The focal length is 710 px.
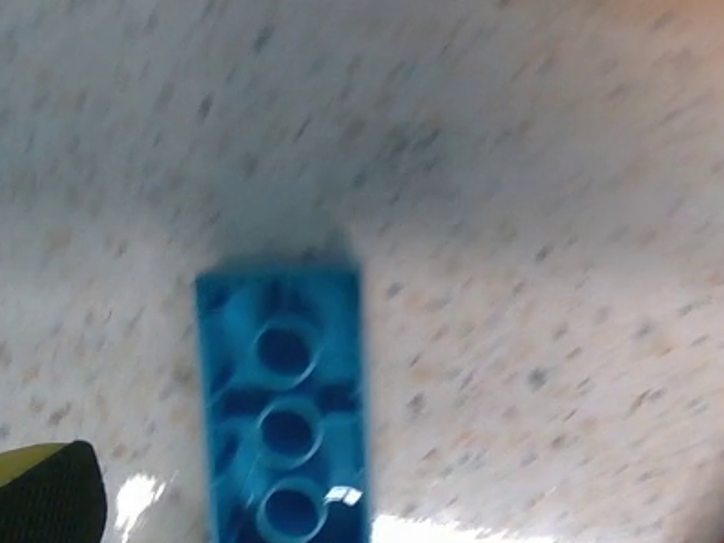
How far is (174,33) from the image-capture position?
153mm

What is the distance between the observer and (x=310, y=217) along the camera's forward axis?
0.516 ft

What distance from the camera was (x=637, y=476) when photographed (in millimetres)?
164

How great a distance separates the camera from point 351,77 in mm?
153

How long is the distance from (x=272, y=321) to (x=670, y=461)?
0.098m

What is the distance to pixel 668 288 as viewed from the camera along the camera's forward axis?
0.157 m

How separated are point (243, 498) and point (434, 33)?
0.105 meters

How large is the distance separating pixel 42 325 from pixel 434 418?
89mm

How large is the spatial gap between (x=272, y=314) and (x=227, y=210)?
2.7 centimetres

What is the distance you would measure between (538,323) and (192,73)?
9.4 cm

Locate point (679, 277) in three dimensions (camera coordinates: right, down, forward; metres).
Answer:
(0.073, 0.002, 0.157)

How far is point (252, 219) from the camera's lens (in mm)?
158

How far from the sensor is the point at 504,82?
0.152 meters

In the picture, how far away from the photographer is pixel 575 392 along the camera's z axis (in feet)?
0.529

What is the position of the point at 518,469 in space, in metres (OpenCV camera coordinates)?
(0.036, 0.045, 0.164)

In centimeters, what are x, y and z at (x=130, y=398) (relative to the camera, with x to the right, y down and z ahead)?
(-5.1, 2.8, 16.4)

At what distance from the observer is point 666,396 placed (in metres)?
0.161

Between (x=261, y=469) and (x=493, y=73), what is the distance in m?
0.097
